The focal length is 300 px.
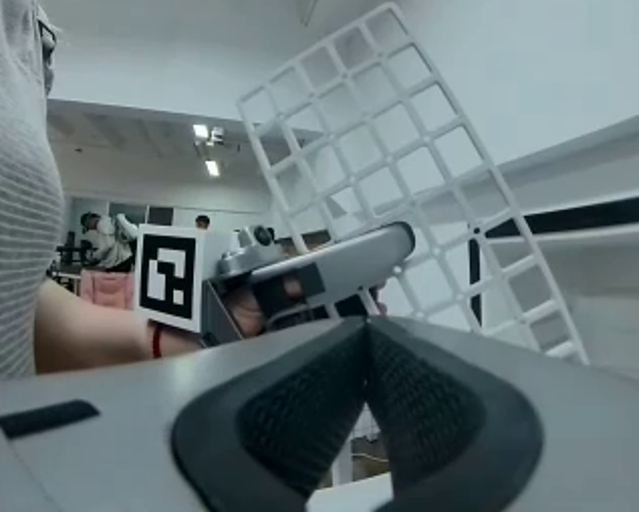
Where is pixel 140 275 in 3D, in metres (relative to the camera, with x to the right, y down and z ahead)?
(-0.129, 0.018, 0.215)

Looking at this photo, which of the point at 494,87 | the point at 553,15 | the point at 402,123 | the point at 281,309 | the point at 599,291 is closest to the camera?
the point at 281,309

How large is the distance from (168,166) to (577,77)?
5.41m

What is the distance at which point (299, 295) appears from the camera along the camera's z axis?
7.51 inches

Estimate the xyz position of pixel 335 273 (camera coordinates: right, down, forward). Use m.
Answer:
(0.010, 0.011, 0.189)

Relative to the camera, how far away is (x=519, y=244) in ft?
1.02

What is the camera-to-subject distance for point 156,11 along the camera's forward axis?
6.090ft

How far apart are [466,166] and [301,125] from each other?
1.50 metres

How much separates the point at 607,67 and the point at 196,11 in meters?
2.79

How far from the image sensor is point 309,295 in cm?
19.1

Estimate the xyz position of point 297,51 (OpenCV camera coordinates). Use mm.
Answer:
(-233, -1675, 2175)

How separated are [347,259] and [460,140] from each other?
1.17 m

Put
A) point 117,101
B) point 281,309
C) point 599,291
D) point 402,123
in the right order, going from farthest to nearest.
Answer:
point 117,101, point 402,123, point 599,291, point 281,309

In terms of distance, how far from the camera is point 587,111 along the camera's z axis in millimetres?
577

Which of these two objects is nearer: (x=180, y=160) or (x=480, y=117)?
(x=480, y=117)

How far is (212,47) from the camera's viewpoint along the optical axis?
2005 mm

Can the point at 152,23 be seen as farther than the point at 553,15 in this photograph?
Yes

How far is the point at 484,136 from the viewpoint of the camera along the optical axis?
38.16 inches

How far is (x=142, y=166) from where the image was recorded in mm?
4643

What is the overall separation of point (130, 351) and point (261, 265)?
128 mm

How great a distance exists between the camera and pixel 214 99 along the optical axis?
6.673 feet

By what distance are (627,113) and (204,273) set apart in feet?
3.07
